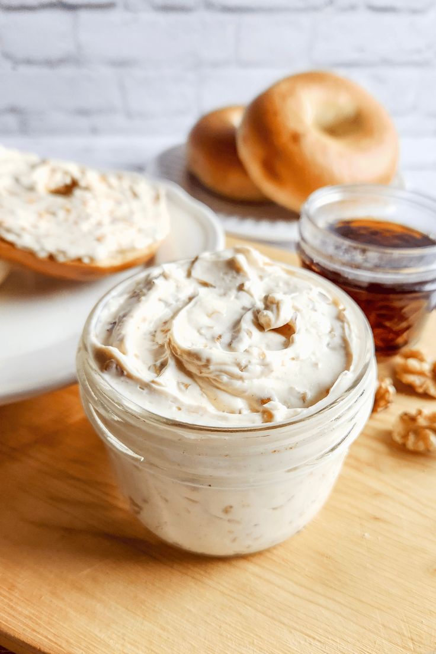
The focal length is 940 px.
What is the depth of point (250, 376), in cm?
25.9
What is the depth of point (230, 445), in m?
0.248
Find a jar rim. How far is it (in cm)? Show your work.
Pixel: (226, 429)
Edges: (77, 371), (370, 366)
Size in pixels = √((370 − 77)² + (371 − 366)²) = 293 px
Physical size ≈ 8.0 cm
Distance from the camera = focal length × physical size / size in pixels = 940 × 8.0 / 293 = 25.7 cm
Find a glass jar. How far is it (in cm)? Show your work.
Pixel: (226, 459)
Edges: (111, 459), (346, 451)
Size in pixels = √((346 − 111)² + (459 − 451)²) = 235 px
Physical size ≈ 6.5 cm
Distance from the camera = focal length × physical size / size in pixels = 940 × 6.5 / 235 = 26.0 cm
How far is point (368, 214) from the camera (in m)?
0.369
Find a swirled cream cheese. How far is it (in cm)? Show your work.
Pixel: (226, 340)
Edges: (95, 339), (352, 346)
Size in pixels = √((352 − 95)² + (346 − 339)²) = 257 px
Physical size ≈ 7.3 cm
Distance from the camera = focal length × physical size / size in pixels = 940 × 7.3 / 257 = 26.7 cm
